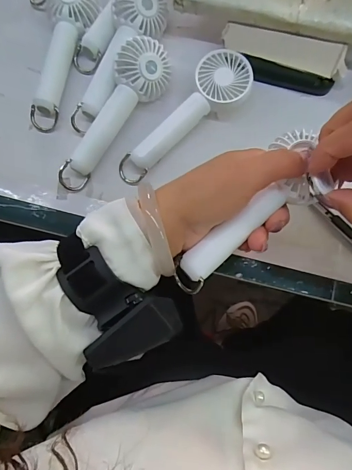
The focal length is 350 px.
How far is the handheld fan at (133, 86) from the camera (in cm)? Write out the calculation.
Edge pixels: (153, 38), (76, 191)
Actual span ≈ 16.9 cm
Span in the image = √((153 - 76)² + (191 - 38)²) = 171 px
Distance = focal length × actual span / span in the image = 350 × 16.9 / 171 = 34.6 cm
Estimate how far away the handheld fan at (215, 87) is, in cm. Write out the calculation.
Edge pixels: (118, 167), (249, 62)
Actual span ≈ 16.9 cm
Span in the image = √((249 - 118)² + (167 - 62)²) = 168 px
Distance = focal length × actual span / span in the image = 350 × 16.9 / 168 = 35.2 cm
